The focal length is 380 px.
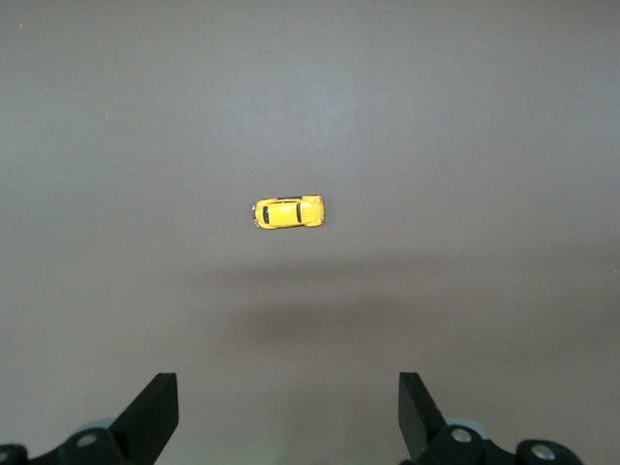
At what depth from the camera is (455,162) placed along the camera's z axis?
57.7 centimetres

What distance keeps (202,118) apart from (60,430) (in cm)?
60.5

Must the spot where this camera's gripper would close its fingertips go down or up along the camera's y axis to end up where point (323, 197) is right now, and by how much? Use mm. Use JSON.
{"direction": "up", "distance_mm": 124}

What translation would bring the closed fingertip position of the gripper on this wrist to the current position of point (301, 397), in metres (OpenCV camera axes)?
(-0.009, 0.216, 0.483)

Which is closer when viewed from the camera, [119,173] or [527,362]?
[119,173]

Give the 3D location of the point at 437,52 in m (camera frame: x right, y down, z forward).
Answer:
(0.184, -0.272, 0.551)

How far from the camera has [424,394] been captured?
0.128 meters

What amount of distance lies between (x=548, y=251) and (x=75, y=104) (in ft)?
2.553

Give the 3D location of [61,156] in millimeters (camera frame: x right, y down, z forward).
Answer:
(-395, -126, 584)

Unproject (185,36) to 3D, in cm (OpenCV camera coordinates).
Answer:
(-18.9, -29.7, 55.2)

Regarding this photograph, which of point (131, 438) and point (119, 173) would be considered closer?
point (131, 438)

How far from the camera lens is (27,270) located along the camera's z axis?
2.020 feet

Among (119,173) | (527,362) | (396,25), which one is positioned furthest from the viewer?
(527,362)

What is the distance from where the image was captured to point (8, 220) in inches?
23.70

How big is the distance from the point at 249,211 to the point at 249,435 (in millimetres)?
397

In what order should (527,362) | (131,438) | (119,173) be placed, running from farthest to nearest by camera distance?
(527,362), (119,173), (131,438)

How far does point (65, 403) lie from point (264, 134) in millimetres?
585

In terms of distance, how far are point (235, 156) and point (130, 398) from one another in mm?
461

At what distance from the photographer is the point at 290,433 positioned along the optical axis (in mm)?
659

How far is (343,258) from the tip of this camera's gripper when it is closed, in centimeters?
44.6

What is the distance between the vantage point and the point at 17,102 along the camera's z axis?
1.874ft

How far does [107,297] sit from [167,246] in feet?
0.455

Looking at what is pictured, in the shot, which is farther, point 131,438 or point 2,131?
point 2,131

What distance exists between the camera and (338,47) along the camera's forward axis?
552 millimetres

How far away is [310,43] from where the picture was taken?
0.551 meters

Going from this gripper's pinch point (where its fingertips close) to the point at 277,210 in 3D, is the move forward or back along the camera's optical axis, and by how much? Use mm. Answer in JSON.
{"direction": "forward", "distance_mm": 400}

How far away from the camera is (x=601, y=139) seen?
56.8cm
